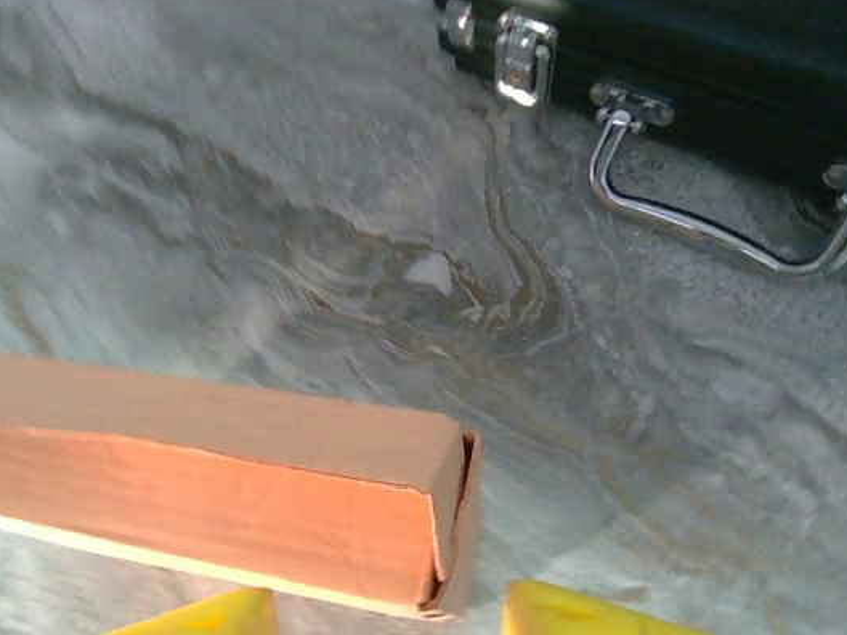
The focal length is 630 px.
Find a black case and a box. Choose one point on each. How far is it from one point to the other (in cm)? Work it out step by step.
Black case: at (769, 82), depth: about 21.9 cm
Box: at (287, 491), depth: about 14.8 cm
Offset in the image plane: about 20.6 cm
Depth offset = 21.9 - 14.8 = 7.1 cm
Straight-line distance = sqrt(offset in the image plane^2 + depth offset^2) = sqrt(20.6^2 + 7.1^2) = 21.8 cm
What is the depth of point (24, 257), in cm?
32.2
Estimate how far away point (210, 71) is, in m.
0.344
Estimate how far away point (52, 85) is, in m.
0.363
